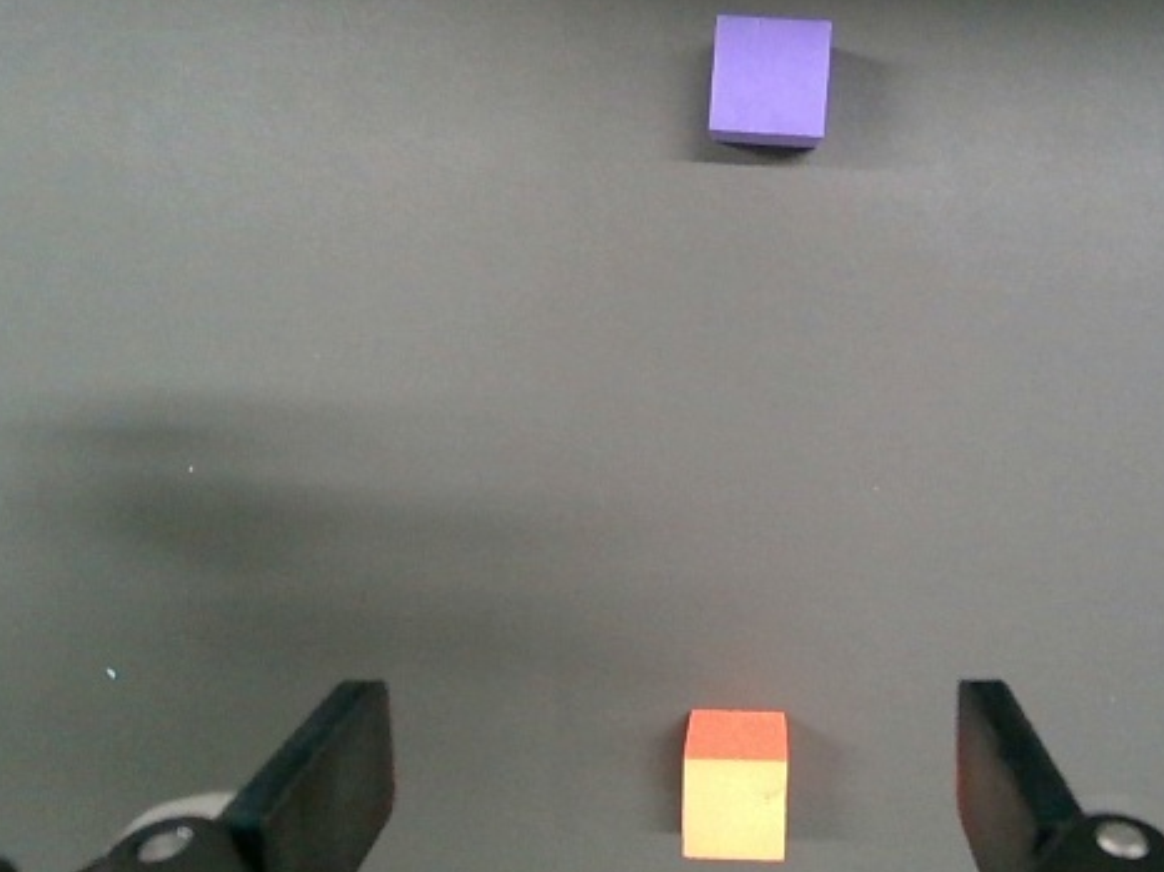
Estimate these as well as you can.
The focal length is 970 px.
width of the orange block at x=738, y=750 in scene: 5.8 centimetres
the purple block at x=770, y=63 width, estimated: 6.1 centimetres
